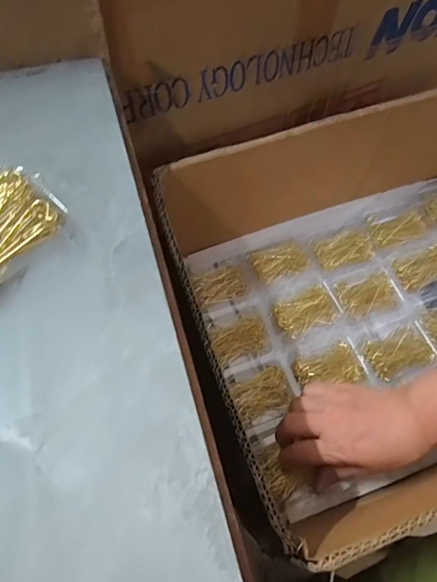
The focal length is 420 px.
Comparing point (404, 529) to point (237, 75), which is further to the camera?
point (237, 75)

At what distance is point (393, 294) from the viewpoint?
51.5 centimetres

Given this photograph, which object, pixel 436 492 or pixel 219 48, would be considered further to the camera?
pixel 219 48

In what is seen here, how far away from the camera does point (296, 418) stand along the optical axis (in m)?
0.39

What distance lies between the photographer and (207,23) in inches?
15.41

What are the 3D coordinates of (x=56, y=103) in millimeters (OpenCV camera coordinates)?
(-118, -138, 307)

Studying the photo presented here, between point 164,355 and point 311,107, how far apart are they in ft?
1.40

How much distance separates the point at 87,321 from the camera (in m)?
0.23

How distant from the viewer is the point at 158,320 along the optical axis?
22.7cm

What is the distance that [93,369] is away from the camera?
21.8 cm

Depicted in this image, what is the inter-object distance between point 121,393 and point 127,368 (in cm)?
1.3

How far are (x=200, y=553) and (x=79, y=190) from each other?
0.707 ft

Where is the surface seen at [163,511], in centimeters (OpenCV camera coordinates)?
(-2.4, 9.7, 18.4)

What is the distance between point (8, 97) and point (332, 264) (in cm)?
38.7

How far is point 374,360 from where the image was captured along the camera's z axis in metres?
0.46

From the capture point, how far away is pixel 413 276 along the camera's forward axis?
1.703 ft

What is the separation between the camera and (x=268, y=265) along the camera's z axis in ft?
1.72

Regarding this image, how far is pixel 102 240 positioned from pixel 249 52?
1.002ft

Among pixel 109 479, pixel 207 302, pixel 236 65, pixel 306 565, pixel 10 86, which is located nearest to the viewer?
pixel 109 479

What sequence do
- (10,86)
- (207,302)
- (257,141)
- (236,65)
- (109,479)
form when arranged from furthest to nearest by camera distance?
(207,302), (236,65), (257,141), (10,86), (109,479)

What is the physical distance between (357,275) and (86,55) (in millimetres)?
378

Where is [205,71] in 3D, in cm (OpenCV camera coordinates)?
(-1.3, -22.5, 42.9)

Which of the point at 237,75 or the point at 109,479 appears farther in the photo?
the point at 237,75
